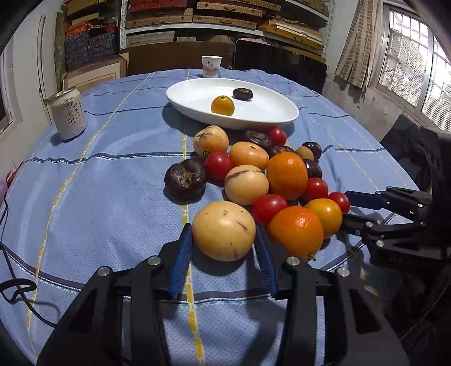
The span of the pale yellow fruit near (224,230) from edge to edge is forty-one millimetres.
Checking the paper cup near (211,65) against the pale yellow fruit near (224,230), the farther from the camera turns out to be the paper cup.
